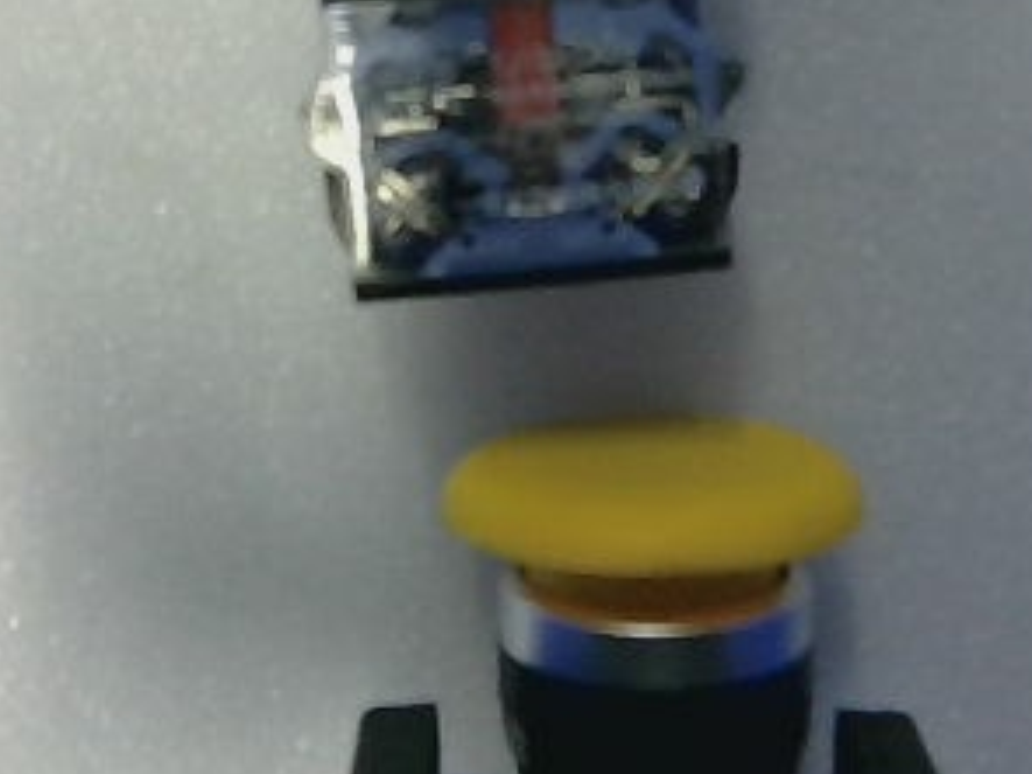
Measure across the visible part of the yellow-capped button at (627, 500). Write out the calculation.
Actual span ≈ 3.9 cm
Edge pixels: (442, 500), (858, 500)
Span in the image = 858 - 442 = 416 px
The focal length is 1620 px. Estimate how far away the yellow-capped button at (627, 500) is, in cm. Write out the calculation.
Distance from the camera = focal length × actual span / span in the image = 1620 × 3.9 / 416 = 15.2 cm
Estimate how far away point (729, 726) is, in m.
0.139
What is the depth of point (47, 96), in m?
0.163
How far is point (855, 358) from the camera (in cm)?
16.8
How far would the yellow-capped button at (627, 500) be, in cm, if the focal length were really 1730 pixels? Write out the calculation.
Distance from the camera = focal length × actual span / span in the image = 1730 × 3.9 / 416 = 16.2 cm
